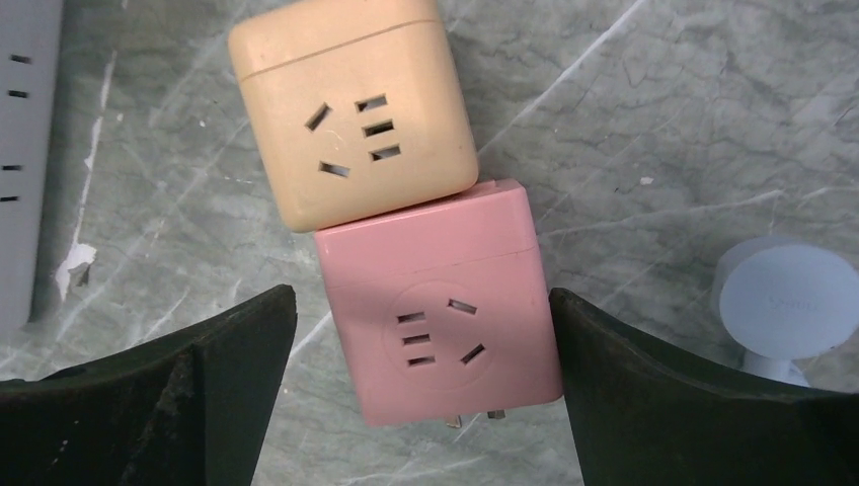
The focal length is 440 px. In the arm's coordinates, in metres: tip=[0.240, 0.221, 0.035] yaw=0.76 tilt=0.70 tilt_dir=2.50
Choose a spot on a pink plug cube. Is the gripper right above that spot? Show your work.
Pink plug cube: at (436, 304)
Going straight down, the gripper lands at: (420, 296)
Gap right in the picture ≈ 0.010 m
Gap up in the picture ≈ 0.007 m
Picture right, in the arm's axes = (cos(yaw), sin(yaw)) = (cos(0.76), sin(0.76)) = (0.725, 0.689)
Picture up, in the arm's axes = (-sin(yaw), cos(yaw)) = (-0.689, 0.725)
Move = gap right × picture right + gap up × picture up = 0.010 × (0.725, 0.689) + 0.007 × (-0.689, 0.725) = (0.002, 0.012) m
Goal = tip + move = (0.240, 0.221) + (0.002, 0.012) = (0.242, 0.233) m
Distance to move = √(0.002² + 0.012²) = 0.012 m
Lined up (within 0.02 m)? 0.012 < 0.02, so yes
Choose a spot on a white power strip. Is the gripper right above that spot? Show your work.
White power strip: at (19, 152)
Going straight down, the gripper lands at: (420, 296)
Gap right in the picture ≈ -0.162 m
Gap up in the picture ≈ 0.049 m
Picture right, in the arm's axes = (cos(yaw), sin(yaw)) = (cos(0.76), sin(0.76)) = (0.725, 0.689)
Picture up, in the arm's axes = (-sin(yaw), cos(yaw)) = (-0.689, 0.725)
Move = gap right × picture right + gap up × picture up = -0.162 × (0.725, 0.689) + 0.049 × (-0.689, 0.725) = (-0.151, -0.076) m
Goal = tip + move = (0.240, 0.221) + (-0.151, -0.076) = (0.089, 0.145) m
Distance to move = √((-0.151)² + (-0.076)²) = 0.169 m
Lined up (within 0.02 m)? 0.169 ≥ 0.02, so no
